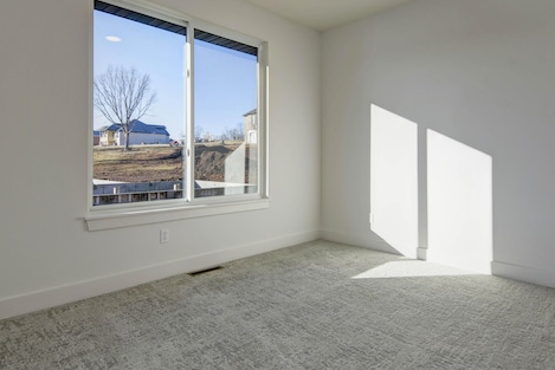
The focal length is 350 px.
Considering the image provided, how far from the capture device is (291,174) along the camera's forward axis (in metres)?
4.32

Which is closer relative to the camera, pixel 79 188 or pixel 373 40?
pixel 79 188

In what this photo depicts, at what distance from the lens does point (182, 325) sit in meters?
2.32

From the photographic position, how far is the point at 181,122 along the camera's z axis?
3417mm

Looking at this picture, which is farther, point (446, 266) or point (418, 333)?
point (446, 266)

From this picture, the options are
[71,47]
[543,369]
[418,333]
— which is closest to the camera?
[543,369]

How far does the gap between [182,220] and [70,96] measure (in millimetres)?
1376

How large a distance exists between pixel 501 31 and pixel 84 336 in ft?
13.0

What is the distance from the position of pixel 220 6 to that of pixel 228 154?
1.53m

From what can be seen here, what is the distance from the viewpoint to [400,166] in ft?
12.4

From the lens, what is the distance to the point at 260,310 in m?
2.51

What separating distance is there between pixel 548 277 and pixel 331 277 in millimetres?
1801

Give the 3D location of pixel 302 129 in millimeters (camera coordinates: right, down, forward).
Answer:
(326, -722, 4405)

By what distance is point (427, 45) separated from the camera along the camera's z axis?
3.45 metres

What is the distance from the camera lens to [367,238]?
13.7ft

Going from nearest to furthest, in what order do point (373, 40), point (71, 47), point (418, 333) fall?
point (418, 333)
point (71, 47)
point (373, 40)

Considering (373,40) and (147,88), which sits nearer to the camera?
(147,88)

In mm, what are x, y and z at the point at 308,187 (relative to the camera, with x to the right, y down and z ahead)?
(411, 19, 4534)

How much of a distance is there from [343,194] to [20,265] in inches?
127

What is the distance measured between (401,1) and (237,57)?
189cm

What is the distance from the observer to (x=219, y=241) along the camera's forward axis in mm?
3648

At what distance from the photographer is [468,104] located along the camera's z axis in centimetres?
319

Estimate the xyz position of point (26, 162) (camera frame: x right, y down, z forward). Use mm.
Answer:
(-1713, -165, 2508)
